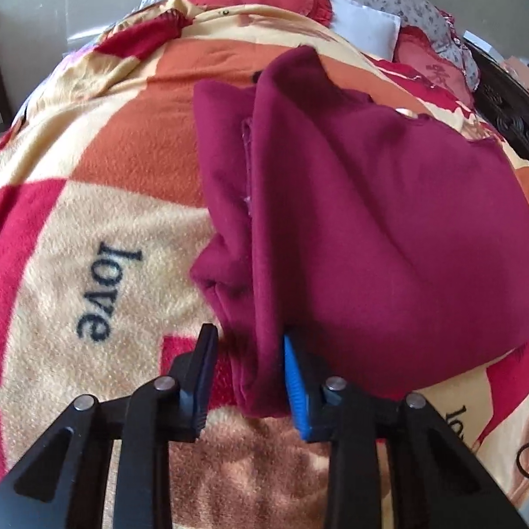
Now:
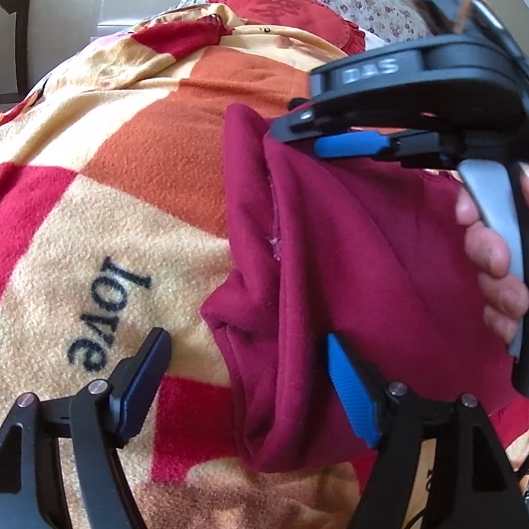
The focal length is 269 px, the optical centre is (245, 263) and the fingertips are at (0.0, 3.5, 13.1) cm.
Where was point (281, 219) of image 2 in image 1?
[252, 177]
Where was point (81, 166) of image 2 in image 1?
[69, 173]
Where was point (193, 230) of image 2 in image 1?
[174, 205]
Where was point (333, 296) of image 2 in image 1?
[307, 240]
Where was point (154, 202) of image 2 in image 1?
[136, 189]
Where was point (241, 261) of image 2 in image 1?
[219, 223]
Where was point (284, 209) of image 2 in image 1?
[254, 167]
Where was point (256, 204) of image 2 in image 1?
[227, 170]
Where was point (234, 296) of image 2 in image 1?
[216, 255]
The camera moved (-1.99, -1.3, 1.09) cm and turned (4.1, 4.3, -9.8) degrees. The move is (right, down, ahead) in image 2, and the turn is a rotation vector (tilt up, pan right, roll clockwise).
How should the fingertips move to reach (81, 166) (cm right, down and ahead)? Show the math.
In image 1: (69, 173)
Lens distortion: too large to triangulate
Estimated depth ≈ 12.2 cm
Right of the camera ≈ -9.1 cm
Down from the camera ≈ -5.4 cm
Offset = (right, down, depth) - fingertips = (-9.1, -5.4, 12.2) - (0.0, 3.5, 13.1) = (-9.1, -8.9, -0.9) cm
If I closed now, would that point be between the fingertips? no
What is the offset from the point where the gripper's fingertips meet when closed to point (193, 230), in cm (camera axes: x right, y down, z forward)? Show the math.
In image 1: (174, 205)
Lens distortion: too large to triangulate
Estimated depth ≈ 13.6 cm
Right of the camera = (x - centre x) * depth / focal length = (193 - 245) * 13.6 / 269 = -2.6 cm
Down from the camera = (y - centre y) * depth / focal length = (230 - 263) * 13.6 / 269 = -1.7 cm
Offset = (right, down, depth) - fingertips = (-2.6, -1.7, 13.6) - (0.0, 3.5, 13.1) = (-2.6, -5.2, 0.5) cm
If I closed now, would that point be between the fingertips? no
